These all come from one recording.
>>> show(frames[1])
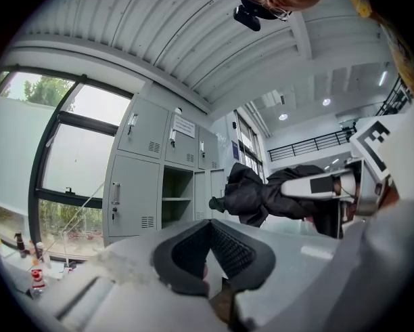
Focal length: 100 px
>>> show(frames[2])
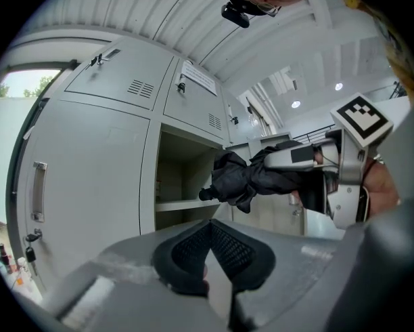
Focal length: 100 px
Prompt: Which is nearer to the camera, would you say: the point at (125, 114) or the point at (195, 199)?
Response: point at (125, 114)

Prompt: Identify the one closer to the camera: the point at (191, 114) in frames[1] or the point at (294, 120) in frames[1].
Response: point at (191, 114) in frames[1]

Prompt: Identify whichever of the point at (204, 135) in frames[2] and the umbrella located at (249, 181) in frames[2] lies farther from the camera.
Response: point at (204, 135) in frames[2]

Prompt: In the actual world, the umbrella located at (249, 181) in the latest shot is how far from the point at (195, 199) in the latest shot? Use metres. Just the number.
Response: 0.40

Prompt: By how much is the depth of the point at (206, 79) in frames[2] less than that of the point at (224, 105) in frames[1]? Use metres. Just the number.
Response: 1.16

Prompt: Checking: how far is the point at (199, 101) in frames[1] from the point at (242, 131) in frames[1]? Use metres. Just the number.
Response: 2.70

